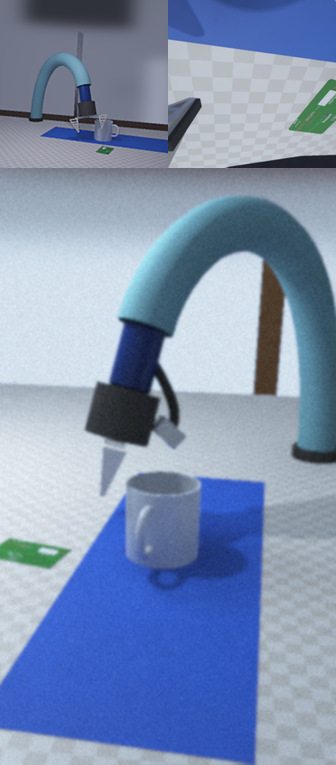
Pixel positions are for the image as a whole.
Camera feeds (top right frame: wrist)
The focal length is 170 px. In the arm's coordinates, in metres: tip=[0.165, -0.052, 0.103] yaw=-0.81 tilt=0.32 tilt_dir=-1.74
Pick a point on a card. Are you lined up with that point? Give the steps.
Card: pixel (327, 106)
Going straight down, the gripper lands at: (272, 51)
Gap right in the image: about 0.065 m
Gap up in the image: about -0.077 m
Image right, in the arm's axes = (cos(yaw), sin(yaw)) = (cos(-0.81), sin(-0.81)) = (0.689, -0.724)
Image up, in the arm's axes = (-sin(yaw), cos(yaw)) = (0.724, 0.689)
Move = gap right * image right + gap up * image up = 0.065 * (0.689, -0.724) + (-0.077) * (0.724, 0.689) = (-0.011, -0.100) m
New position = tip + move = (0.165, -0.052) + (-0.011, -0.100) = (0.154, -0.152) m
Distance to move = sqrt((-0.011)^2 + (-0.100)^2) = 0.101 m
Lined up (within 0.02 m)? 0.101 >= 0.02, so no
